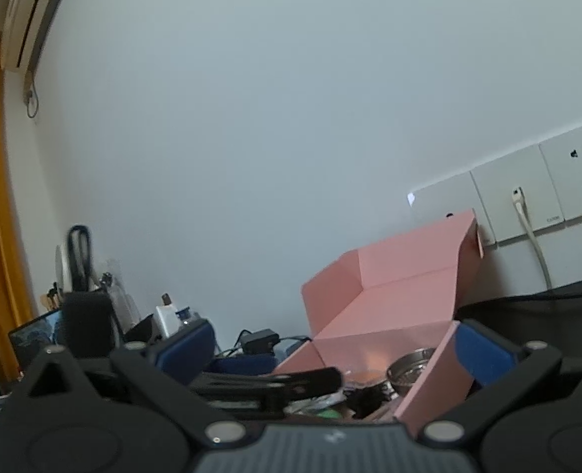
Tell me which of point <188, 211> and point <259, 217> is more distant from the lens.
point <188, 211>
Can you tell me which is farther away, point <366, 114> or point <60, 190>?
point <60, 190>
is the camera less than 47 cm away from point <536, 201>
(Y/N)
Y
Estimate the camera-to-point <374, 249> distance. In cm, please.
about 46.2 cm
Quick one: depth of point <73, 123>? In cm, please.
about 108.9 cm
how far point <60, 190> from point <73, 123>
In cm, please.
about 37.2 cm
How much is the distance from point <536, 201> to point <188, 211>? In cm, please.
about 63.0 cm
